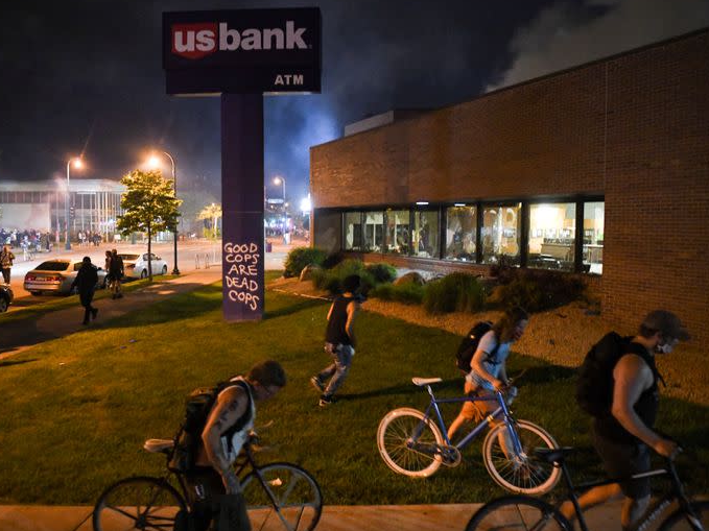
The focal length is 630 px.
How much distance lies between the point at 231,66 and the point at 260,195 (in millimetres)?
3225

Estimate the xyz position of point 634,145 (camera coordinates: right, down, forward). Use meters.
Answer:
(5.63, -2.42, 12.85)

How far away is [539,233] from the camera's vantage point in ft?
56.4

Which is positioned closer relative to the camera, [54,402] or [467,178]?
[54,402]

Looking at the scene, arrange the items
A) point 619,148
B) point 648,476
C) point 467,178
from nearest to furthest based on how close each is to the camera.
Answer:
point 648,476 < point 619,148 < point 467,178

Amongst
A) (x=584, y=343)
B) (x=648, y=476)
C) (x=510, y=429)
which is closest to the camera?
(x=648, y=476)

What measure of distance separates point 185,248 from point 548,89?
167 ft

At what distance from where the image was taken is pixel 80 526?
4.92 metres

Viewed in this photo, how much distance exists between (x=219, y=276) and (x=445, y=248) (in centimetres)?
1242

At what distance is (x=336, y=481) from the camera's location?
583 cm

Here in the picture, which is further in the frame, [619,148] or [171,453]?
[619,148]

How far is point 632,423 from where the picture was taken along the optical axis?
3759 mm

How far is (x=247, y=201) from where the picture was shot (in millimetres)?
15390

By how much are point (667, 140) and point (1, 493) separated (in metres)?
11.9

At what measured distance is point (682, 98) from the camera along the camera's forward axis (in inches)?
466

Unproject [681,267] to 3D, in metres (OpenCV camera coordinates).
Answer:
(5.93, 0.04, 11.61)

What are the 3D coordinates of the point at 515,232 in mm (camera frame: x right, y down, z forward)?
(4592, -956, 18146)

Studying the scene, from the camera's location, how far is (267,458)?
21.3 ft

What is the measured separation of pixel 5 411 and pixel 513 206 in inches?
553

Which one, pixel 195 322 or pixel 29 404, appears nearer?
pixel 29 404

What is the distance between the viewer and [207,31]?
15.1 meters

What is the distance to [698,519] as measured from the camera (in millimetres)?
3805

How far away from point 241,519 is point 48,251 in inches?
2154
